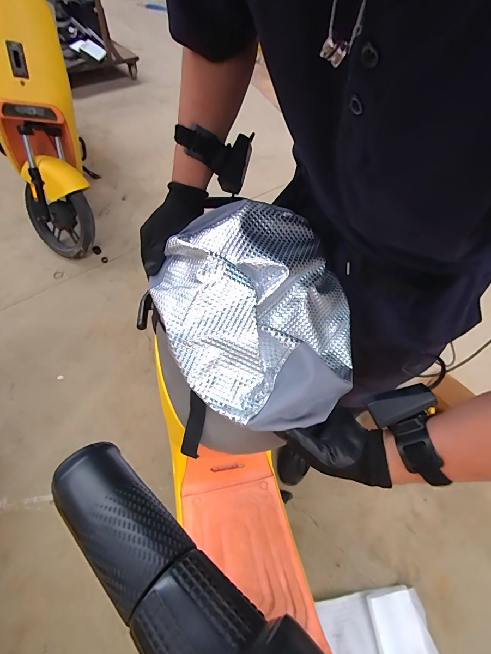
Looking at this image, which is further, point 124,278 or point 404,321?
point 124,278

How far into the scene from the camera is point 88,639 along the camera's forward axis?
0.854 metres

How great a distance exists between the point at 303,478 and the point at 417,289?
825mm

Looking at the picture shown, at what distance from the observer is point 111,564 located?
122mm

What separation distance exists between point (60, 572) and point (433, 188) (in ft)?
4.322

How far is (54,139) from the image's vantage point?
1.431 metres

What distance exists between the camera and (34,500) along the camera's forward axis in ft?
3.272

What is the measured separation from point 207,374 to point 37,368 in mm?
1235

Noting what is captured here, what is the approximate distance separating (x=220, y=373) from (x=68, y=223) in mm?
1556

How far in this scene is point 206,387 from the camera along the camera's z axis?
0.367 meters

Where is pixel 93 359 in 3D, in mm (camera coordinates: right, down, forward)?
(-648, 142, 1311)

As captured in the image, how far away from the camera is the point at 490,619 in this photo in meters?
0.877

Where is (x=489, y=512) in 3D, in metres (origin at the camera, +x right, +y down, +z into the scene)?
(0.742, 0.565, 0.927)

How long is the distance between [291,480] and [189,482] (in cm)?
45.9

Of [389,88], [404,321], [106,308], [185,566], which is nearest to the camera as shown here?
[185,566]

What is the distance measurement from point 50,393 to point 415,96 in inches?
55.20

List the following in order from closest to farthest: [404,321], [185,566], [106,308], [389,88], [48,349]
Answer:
[185,566], [389,88], [404,321], [48,349], [106,308]

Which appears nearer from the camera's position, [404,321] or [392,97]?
[392,97]

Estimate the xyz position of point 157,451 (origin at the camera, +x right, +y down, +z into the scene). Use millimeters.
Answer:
(-316, 447, 1093)

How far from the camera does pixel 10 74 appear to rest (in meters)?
1.184

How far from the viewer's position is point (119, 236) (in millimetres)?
1780

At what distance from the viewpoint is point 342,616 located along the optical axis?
0.830 m

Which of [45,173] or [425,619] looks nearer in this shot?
[425,619]
